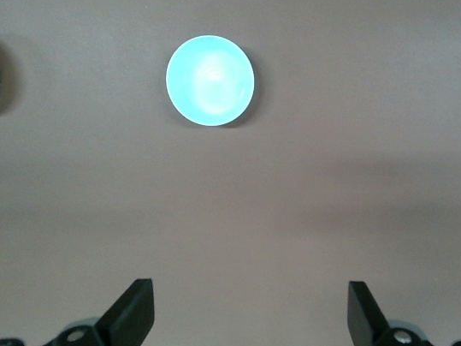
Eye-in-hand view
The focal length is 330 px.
Laterally, the light blue bowl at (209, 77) lies away from the gripper tips by 8 cm left.
To line up on the light blue bowl, the camera view shows the gripper should go up.
The approach-axis offset between the TCP and the light blue bowl is 34 cm.
